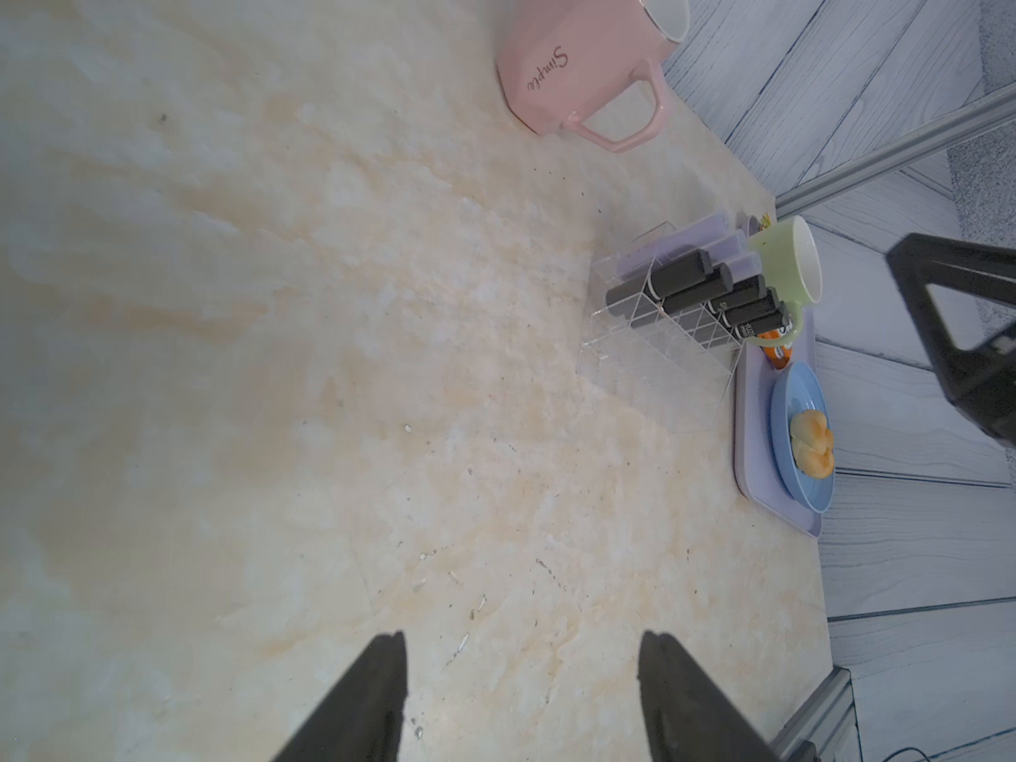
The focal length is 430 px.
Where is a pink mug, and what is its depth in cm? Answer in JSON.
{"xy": [583, 49], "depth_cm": 26.0}
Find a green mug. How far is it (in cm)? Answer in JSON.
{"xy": [786, 247], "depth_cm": 39.6}
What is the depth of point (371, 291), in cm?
22.4
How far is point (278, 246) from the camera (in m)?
0.196
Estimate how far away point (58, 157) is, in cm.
15.2
